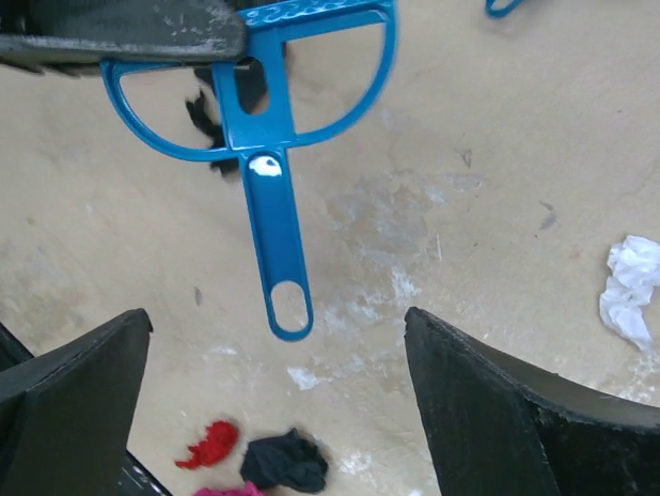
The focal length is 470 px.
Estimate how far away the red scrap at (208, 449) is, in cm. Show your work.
True size ≈ 4.9 cm
Edge pixels: (191, 469), (233, 424)
Size in pixels = √((233 - 191)² + (469 - 424)²) = 62 px
Depth = focal length · true size / size in pixels = 470 · 4.9 / 62 = 37.1 cm
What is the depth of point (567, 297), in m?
0.307
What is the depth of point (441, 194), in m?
0.343
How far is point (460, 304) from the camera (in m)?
0.327
